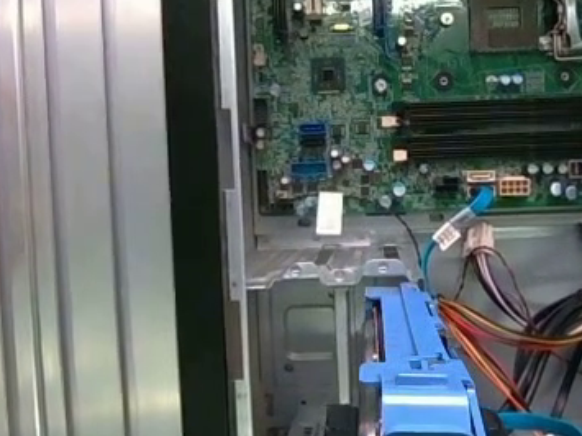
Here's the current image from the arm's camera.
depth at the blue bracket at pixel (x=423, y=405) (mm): 123
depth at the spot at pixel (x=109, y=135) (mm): 444
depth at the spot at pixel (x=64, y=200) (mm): 451
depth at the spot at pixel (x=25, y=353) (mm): 461
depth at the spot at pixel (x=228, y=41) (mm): 258
